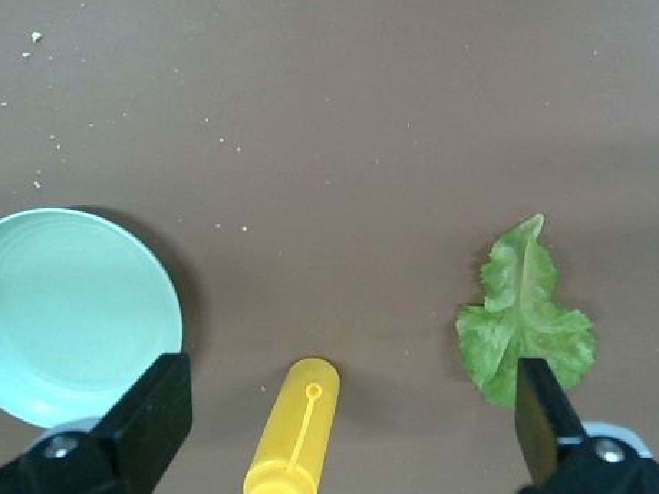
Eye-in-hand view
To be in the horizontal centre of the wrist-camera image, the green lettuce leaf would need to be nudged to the left.
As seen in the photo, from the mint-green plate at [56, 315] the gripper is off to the right.
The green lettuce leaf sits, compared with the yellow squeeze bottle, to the right in the photo.
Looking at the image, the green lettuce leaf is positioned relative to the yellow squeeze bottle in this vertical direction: up.
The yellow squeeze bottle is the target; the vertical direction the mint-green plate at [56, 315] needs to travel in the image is down.
